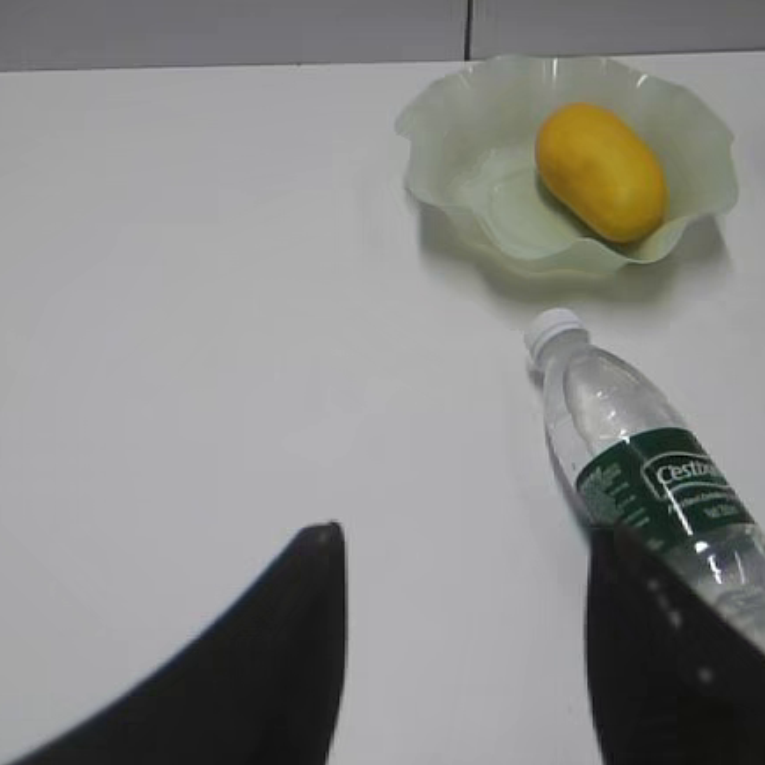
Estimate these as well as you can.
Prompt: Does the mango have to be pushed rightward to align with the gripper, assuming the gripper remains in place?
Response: No.

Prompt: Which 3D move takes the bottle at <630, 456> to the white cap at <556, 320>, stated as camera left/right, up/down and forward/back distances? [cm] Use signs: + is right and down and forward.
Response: [-2.3, -6.2, +7.2]

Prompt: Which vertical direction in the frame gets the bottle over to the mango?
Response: up

